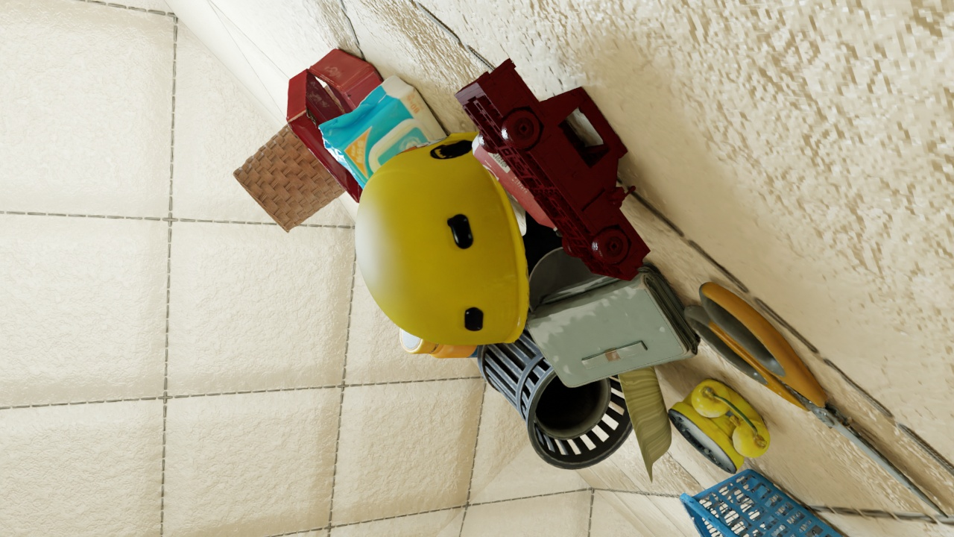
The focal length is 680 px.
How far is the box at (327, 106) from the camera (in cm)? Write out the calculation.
Opposite edges: (364, 60), (340, 186)
Real size across the view: about 16.7 cm
Apparent size = sqrt((364 - 340)^2 + (186 - 60)^2) = 128 px
Distance = focal length * real size / apparent size = 680 * 16.7 / 128 = 88.7 cm
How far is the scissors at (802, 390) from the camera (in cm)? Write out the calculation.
Opposite edges: (694, 305), (945, 515)
Real size across the view: about 23.5 cm
Apparent size = sqrt((945 - 694)^2 + (515 - 305)^2) = 327 px
Distance = focal length * real size / apparent size = 680 * 23.5 / 327 = 48.9 cm
